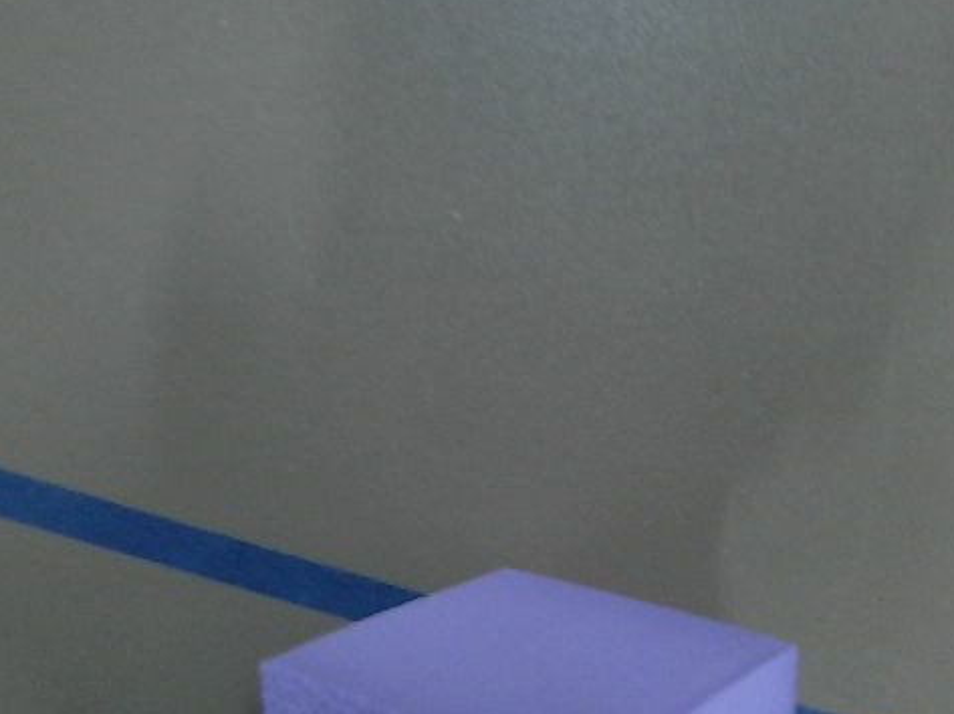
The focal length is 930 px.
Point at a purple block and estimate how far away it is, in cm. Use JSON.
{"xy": [515, 696], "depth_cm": 14.3}
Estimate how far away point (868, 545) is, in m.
0.221
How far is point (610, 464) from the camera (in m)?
0.221
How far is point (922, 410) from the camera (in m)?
0.221
